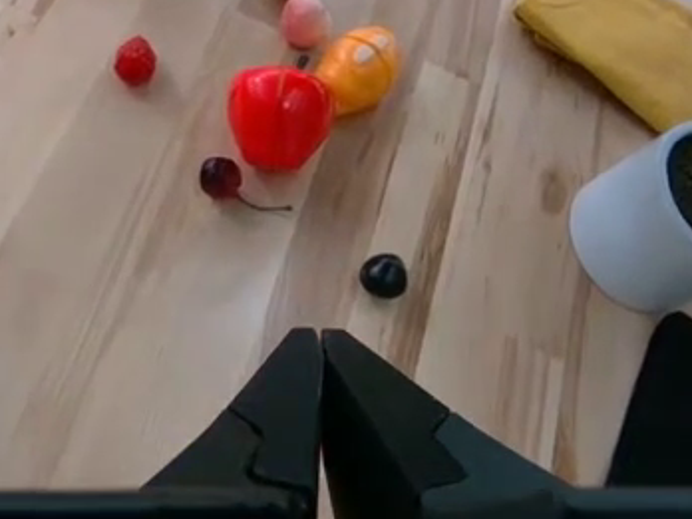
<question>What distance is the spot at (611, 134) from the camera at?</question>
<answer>around 477 mm</answer>
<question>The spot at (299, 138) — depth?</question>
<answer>around 334 mm</answer>
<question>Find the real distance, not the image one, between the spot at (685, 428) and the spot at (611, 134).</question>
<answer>around 203 mm</answer>
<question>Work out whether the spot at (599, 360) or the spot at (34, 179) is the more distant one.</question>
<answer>the spot at (599, 360)</answer>
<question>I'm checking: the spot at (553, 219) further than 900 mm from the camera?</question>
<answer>nope</answer>
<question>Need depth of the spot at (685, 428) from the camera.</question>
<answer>around 394 mm</answer>
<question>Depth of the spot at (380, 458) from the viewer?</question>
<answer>around 70 mm</answer>
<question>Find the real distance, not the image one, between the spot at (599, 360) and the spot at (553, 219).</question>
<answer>around 91 mm</answer>
